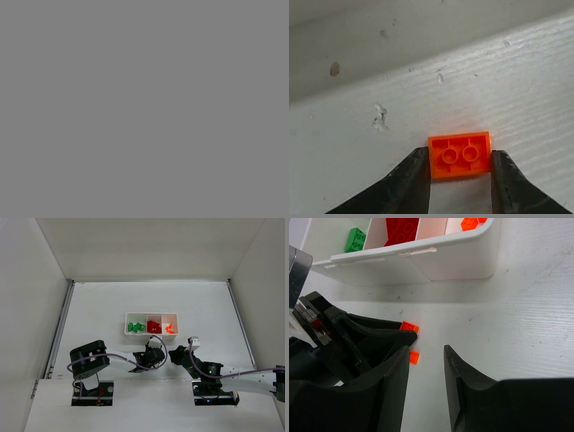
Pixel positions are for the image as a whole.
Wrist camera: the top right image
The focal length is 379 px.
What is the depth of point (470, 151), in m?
0.150
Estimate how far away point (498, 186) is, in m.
0.107
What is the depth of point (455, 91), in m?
0.158
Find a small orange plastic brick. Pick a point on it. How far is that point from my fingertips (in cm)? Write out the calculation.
Where the fingertips would meet: at (466, 157), depth ≈ 14.9 cm
Small orange plastic brick: at (459, 156), depth ≈ 14.9 cm
Ahead = object depth - fingertip depth = 14.9 - 14.9 = 0.0 cm
Right of the fingertips ≈ -0.3 cm
Down from the fingertips ≈ -0.1 cm
Distance = sqrt(ahead^2 + right^2 + down^2) = sqrt(0.0^2 + (-0.3)^2 + (-0.1)^2) = 0.3 cm
